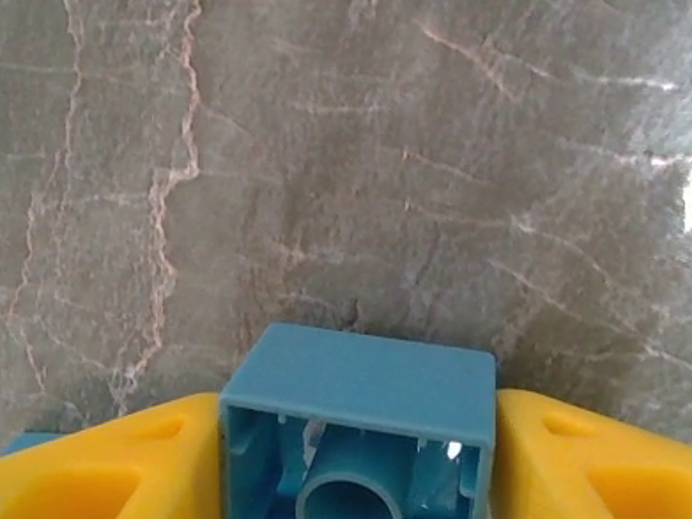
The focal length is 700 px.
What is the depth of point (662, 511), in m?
0.07
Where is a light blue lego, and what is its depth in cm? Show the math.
Pixel: (356, 449)
Edges: (225, 457), (491, 457)
Apparent size = 491 - 225 = 266 px
Real size ≈ 3.1 cm
Depth = focal length * real size / apparent size = 700 * 3.1 / 266 = 8.2 cm
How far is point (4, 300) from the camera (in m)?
0.11
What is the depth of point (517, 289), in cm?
9.4
